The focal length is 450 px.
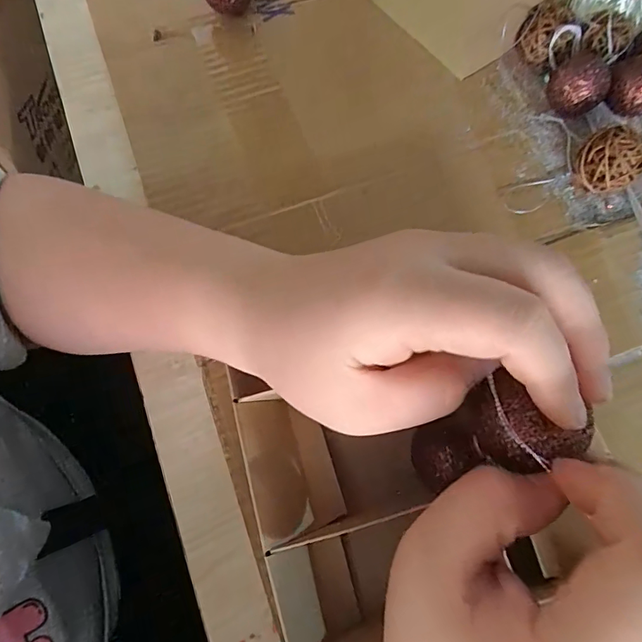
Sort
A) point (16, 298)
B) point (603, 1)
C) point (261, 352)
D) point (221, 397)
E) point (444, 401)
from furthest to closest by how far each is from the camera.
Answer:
point (603, 1) → point (221, 397) → point (16, 298) → point (261, 352) → point (444, 401)

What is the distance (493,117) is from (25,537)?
386 mm

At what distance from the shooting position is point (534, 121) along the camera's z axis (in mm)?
322

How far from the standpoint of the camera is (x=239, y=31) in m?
0.345

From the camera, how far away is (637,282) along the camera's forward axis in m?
0.280

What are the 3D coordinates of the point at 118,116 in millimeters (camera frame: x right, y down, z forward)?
(-143, -145, 319)

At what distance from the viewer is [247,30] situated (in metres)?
0.347

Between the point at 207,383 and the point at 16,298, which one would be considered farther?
the point at 207,383

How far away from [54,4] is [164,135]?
0.524 feet

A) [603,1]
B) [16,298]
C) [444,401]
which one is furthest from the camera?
[603,1]

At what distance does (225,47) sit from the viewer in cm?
34.1

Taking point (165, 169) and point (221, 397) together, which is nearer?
point (221, 397)

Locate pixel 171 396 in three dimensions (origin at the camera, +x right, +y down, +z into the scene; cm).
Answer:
(-8.6, 4.3, 26.0)

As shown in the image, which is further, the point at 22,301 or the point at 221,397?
the point at 221,397

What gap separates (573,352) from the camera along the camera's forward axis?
0.132 m

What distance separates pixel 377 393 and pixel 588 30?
1.065 ft

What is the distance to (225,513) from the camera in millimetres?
243

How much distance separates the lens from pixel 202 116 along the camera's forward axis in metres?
0.327

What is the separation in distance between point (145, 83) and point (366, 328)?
30.1cm

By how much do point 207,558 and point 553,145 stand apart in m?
0.342

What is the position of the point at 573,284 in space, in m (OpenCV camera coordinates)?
(0.071, -0.010, 0.126)

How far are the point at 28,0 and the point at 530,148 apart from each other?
82.8cm

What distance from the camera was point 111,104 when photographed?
32.2 cm
